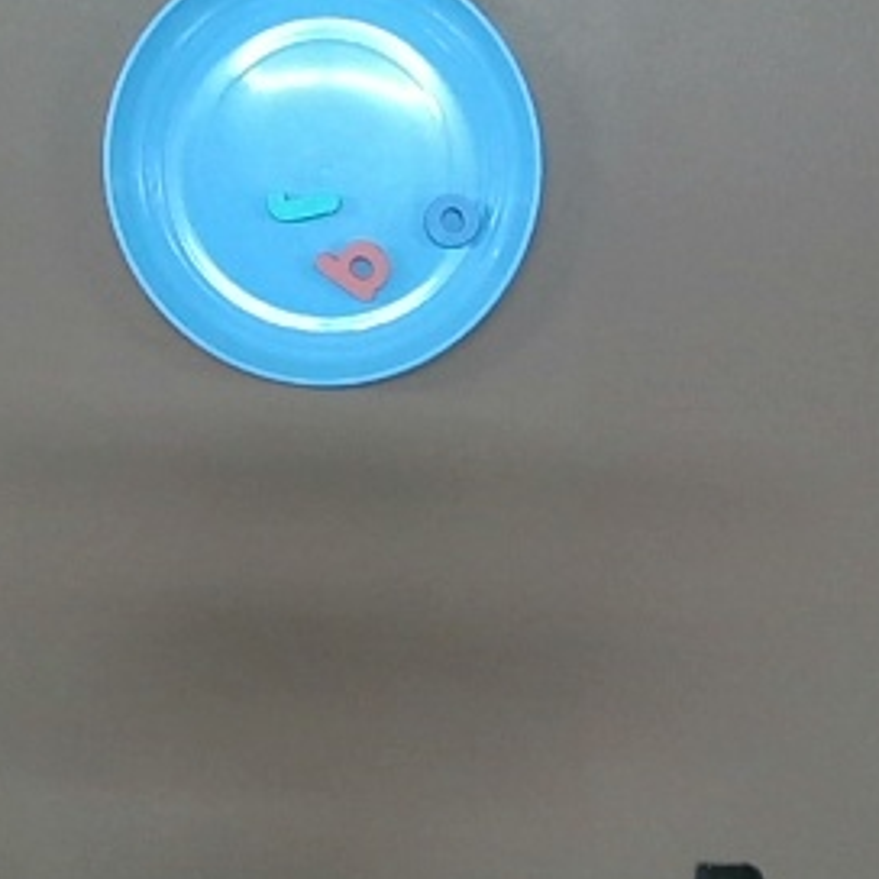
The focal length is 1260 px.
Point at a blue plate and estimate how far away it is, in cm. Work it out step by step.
Position in the image: (211, 260)
Endpoints: (101, 166), (544, 166)
Size in pixels = 544 - 101 = 443 px
True size ≈ 20.0 cm
Depth = focal length * true size / size in pixels = 1260 * 20.0 / 443 = 56.9 cm
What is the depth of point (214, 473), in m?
0.61
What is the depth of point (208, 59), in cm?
56.8
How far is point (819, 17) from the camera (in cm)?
57.6
